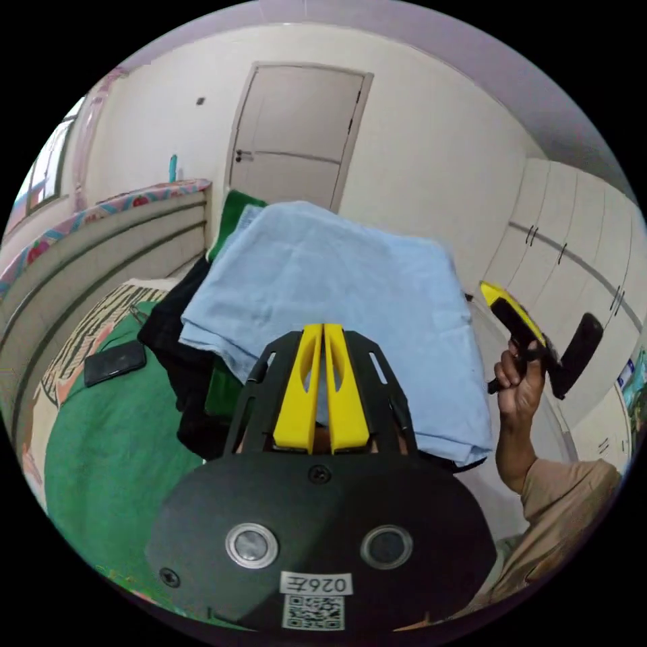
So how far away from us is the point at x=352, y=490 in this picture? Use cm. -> 4.2
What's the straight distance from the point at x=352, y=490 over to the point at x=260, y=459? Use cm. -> 2.9
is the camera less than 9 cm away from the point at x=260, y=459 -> yes
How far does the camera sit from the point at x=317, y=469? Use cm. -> 4.8
